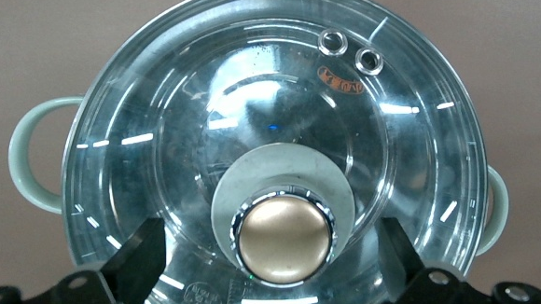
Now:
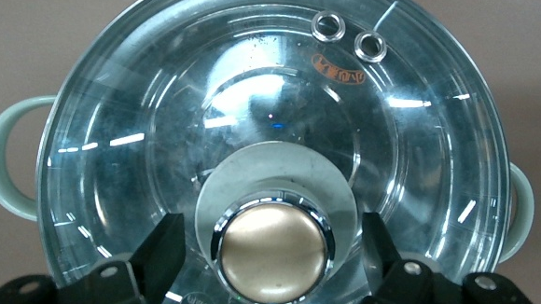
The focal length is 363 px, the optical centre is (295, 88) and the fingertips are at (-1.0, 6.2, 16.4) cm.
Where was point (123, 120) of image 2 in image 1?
[136, 121]
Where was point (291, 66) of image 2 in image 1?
[292, 74]
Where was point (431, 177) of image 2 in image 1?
[418, 178]
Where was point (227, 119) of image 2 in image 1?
[231, 121]
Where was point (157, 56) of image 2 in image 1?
[168, 64]
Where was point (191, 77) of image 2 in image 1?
[197, 82]
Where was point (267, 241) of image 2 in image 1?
[280, 228]
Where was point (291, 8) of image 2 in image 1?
[294, 22]
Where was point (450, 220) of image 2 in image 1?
[434, 215]
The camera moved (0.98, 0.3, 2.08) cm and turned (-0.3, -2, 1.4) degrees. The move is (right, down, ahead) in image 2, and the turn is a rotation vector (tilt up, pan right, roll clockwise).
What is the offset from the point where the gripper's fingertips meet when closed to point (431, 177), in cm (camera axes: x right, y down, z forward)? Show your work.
In image 1: (418, 178)
Lens distortion: small
Corrected for the turn = (418, 178) rotated by (0.3, 2, -1.4) degrees = (434, 174)
Parallax in x = 434 − 431 = 3 px, too small to triangulate
Depth by eye ≈ 18.7 cm
Right of the camera = (x − centre x) × depth ÷ focal length = (431 − 295) × 18.7 ÷ 363 = 7.0 cm
Down from the camera = (y − centre y) × depth ÷ focal length = (177 − 88) × 18.7 ÷ 363 = 4.6 cm
From the fingertips = (right, down, depth) − fingertips = (7.0, 4.6, 18.7) − (-1.0, 6.2, 16.4) = (8.0, -1.6, 2.3) cm
Between the fingers? no
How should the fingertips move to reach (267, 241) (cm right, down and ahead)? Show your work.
In image 1: (280, 228)
Lens distortion: small
Corrected for the turn = (280, 228) rotated by (0.3, 2, -1.4) degrees = (296, 226)
Parallax in x = 296 − 267 = 29 px
Pixels from centre = 296 − 295 = 1 px
Depth = (focal length × move right − pixels from centre × move ahead) ÷ parallax = (363 × 0.98 − 1 × 2.08) ÷ 29 = (355.74 − 2.08) ÷ 29 = 353.66 ÷ 29 = 12.2 cm
Right of the camera = (x − centre x) × depth ÷ focal length = (267 − 295) × 12.2 ÷ 363 = -0.9 cm
Down from the camera = (y − centre y) × depth ÷ focal length = (241 − 88) × 12.2 ÷ 363 = 5.1 cm
From the fingertips = (right, down, depth) − fingertips = (-0.9, 5.1, 12.2) − (-1.0, 6.2, 16.4) = (0.1, -1.1, -4.2) cm
Between the fingers? maybe
